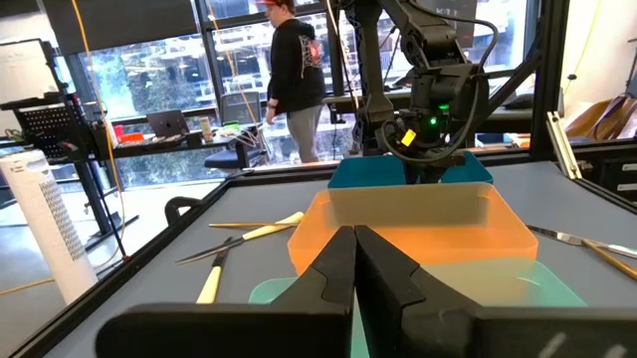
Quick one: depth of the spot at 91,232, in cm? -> 283.0 cm
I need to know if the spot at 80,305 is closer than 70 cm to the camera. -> yes
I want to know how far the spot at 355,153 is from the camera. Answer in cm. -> 87.2 cm
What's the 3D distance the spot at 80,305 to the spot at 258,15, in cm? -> 339.0 cm
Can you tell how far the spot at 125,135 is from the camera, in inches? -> 91.0 in
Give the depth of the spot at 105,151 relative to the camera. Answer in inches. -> 83.3 in
